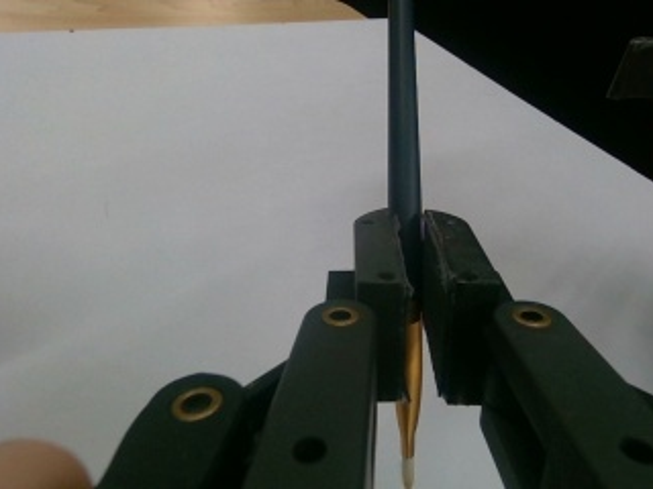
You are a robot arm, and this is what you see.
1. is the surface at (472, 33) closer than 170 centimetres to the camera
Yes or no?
yes
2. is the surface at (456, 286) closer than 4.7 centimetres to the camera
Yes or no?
no
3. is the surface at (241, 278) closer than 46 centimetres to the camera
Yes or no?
yes
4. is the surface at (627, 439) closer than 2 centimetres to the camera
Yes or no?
no
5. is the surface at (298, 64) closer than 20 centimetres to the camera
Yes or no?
no
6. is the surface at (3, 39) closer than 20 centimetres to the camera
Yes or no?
no
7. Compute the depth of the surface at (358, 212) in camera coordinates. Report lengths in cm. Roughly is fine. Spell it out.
twenty-eight centimetres
